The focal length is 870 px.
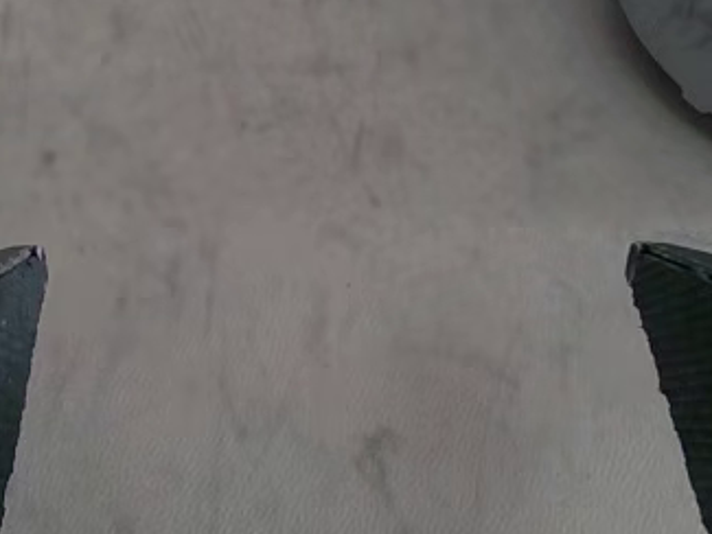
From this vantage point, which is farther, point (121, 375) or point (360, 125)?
point (360, 125)

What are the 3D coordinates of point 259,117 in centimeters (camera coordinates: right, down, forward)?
(-1.7, -2.6, 14.6)

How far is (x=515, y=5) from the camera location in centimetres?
17.0

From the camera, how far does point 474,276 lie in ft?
0.452

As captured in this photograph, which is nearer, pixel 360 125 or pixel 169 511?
pixel 169 511

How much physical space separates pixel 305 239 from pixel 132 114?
0.037 metres

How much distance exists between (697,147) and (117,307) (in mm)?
105

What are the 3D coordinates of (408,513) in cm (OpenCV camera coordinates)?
(0.6, 3.2, 11.7)

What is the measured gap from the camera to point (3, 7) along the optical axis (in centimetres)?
14.7

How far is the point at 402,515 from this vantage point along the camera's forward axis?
0.382 feet

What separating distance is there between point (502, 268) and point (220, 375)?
0.157 feet

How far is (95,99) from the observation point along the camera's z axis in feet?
0.464

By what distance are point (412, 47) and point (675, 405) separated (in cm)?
8.7

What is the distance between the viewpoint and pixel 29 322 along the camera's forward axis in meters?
0.093

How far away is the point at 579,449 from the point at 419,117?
61 millimetres

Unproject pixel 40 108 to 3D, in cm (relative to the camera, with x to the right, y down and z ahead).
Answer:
(-5.3, -2.7, 13.9)

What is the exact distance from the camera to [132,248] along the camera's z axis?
0.129 m

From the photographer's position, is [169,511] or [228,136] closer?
[169,511]

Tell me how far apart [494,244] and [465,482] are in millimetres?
40

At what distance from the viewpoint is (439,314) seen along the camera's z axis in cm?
13.3

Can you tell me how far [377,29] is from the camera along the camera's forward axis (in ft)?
0.528
